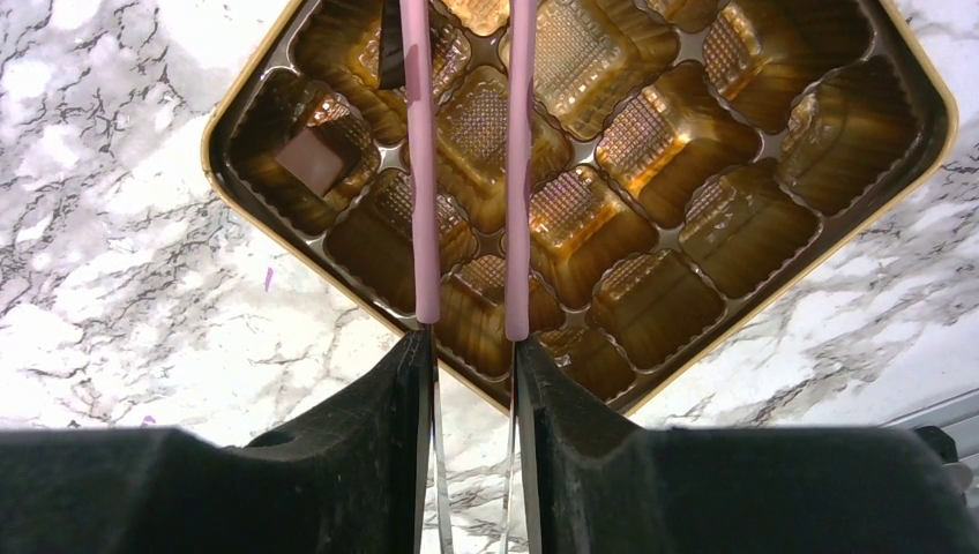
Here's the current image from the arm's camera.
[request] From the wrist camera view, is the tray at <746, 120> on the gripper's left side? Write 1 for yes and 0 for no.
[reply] 0
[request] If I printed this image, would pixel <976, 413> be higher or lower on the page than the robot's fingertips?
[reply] lower
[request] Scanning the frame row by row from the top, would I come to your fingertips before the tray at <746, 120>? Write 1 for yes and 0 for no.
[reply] 0
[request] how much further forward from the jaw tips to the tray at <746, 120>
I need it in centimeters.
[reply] 6.1 cm
